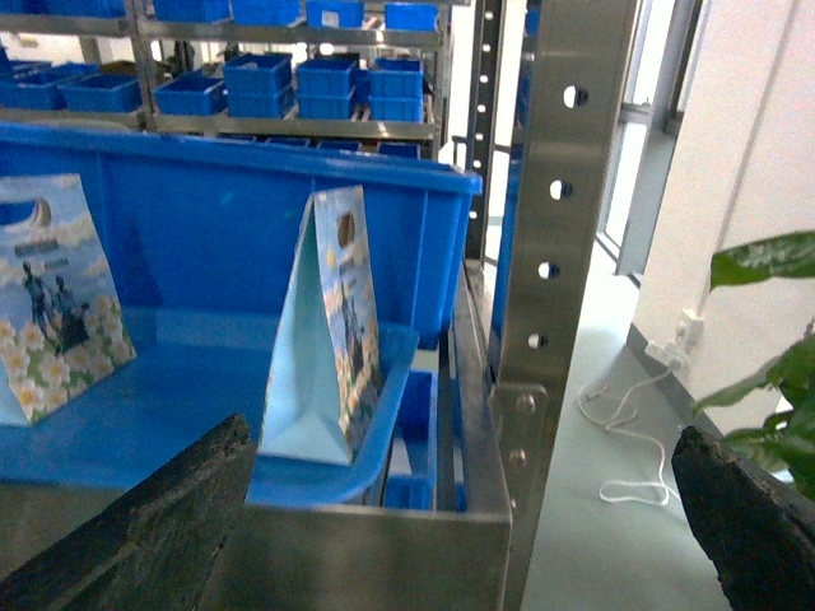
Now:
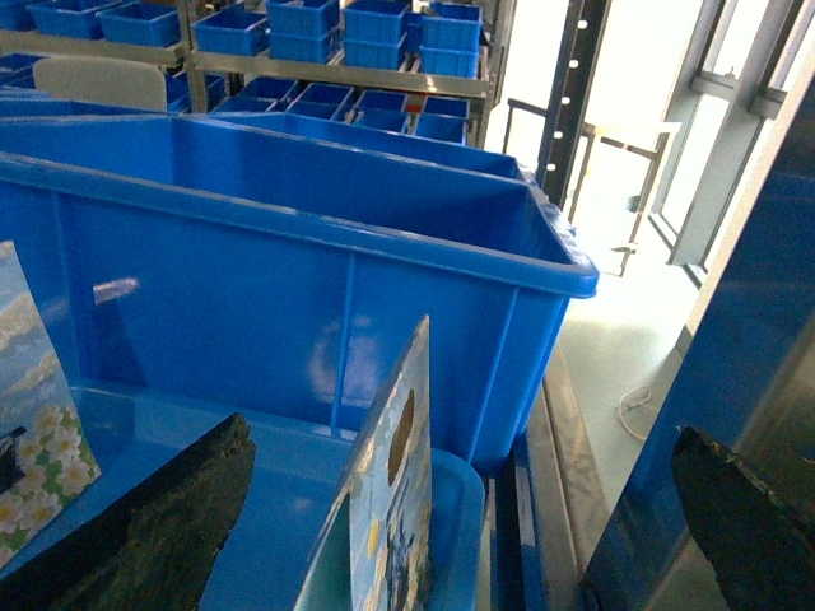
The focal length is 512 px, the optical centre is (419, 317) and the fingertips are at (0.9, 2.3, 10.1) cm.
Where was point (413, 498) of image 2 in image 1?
[362, 300]
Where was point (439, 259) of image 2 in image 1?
[373, 174]
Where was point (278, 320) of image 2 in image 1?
[259, 238]
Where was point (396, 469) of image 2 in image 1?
[344, 243]
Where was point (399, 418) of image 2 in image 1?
[342, 213]
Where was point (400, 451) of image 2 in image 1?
[345, 237]
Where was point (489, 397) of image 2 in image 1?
[419, 280]
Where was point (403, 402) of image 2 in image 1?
[344, 210]
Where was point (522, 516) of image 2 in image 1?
[451, 361]
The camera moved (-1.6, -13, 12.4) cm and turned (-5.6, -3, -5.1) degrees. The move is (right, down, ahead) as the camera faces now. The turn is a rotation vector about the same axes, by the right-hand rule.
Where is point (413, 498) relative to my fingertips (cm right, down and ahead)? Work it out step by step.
In image 1: (362, 300)
Lens distortion: small
With the camera's turn undone = (362, 300) rotated by (5.6, 3, 5.1) degrees = (393, 246)
Shift in y = 246 - 498 = -252 px
Pixels from centre = 246 - 317 = -71 px
Depth = (focal length · move down - pixels from centre · move ahead) / shift = (512 · (-13) - (-71) · 12.4) / (-252) = (-6656 - (-880.4)) / (-252) = -5775.6 / (-252) = 22.9 cm
Right of the camera = (x - centre x) · depth / focal length = (413 - 419) · 22.9 / 512 = -0.3 cm
Down from the camera = (y - centre y) · depth / focal length = (498 - 317) · 22.9 / 512 = 8.1 cm
From the fingertips = (right, down, depth) - fingertips = (-0.3, 8.1, 22.9) - (0.9, 2.3, 10.1) = (-1.2, 5.8, 12.8) cm
Between the fingers? no
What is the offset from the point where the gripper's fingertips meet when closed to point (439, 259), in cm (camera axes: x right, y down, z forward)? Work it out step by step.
In image 1: (373, 174)
Lens distortion: small
With the camera's turn undone = (373, 174) rotated by (5.6, 3, 5.1) degrees = (414, 116)
Shift in y = 116 - 259 = -143 px
Pixels from centre = 116 - 317 = -201 px
Depth = (focal length · move down - pixels from centre · move ahead) / shift = (512 · (-13) - (-201) · 12.4) / (-143) = (-6656 - (-2492.4)) / (-143) = -4163.6 / (-143) = 29.1 cm
Right of the camera = (x - centre x) · depth / focal length = (439 - 419) · 29.1 / 512 = 1.1 cm
Down from the camera = (y - centre y) · depth / focal length = (259 - 317) · 29.1 / 512 = -3.3 cm
From the fingertips = (right, down, depth) - fingertips = (1.1, -3.3, 29.1) - (0.9, 2.3, 10.1) = (0.2, -5.6, 19.0) cm
Between the fingers? no
